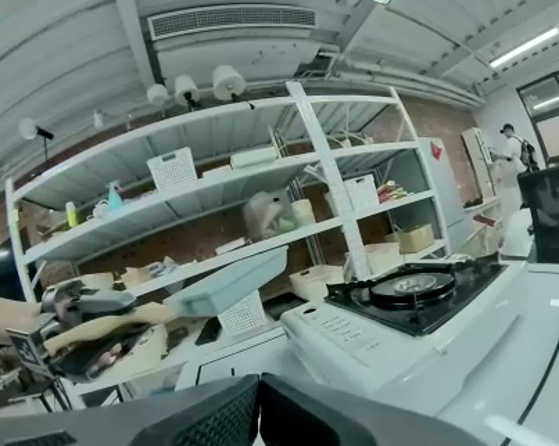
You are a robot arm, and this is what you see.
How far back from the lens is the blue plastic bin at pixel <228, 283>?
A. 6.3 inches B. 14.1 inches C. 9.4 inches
C
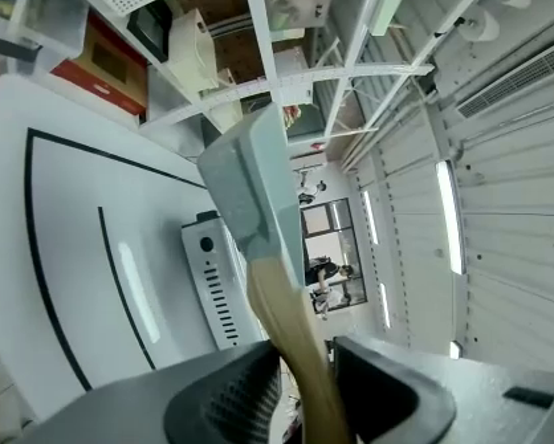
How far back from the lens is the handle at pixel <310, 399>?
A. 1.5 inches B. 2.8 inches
B
